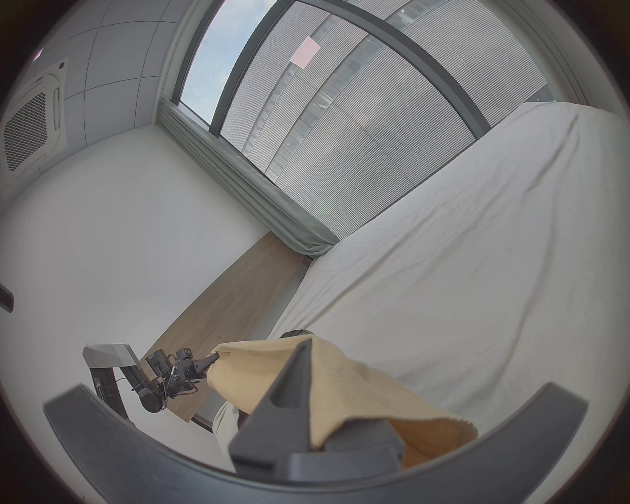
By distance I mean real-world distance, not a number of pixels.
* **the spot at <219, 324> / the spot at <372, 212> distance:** 1286 mm
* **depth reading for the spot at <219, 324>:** 888 mm
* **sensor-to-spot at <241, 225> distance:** 1403 mm
